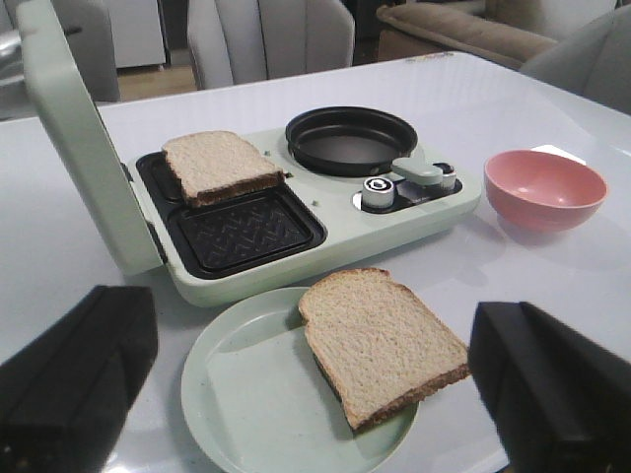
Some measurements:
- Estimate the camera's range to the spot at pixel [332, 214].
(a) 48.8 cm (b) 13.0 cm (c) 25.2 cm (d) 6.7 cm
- (a)
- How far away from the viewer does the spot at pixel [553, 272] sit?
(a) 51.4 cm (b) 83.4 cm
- (a)
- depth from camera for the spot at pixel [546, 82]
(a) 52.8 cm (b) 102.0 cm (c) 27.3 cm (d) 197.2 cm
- (b)
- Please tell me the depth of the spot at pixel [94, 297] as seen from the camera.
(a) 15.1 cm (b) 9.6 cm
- (b)
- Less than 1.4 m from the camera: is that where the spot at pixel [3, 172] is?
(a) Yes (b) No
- (a)
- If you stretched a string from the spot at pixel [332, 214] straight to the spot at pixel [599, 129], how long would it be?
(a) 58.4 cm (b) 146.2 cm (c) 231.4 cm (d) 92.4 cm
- (a)
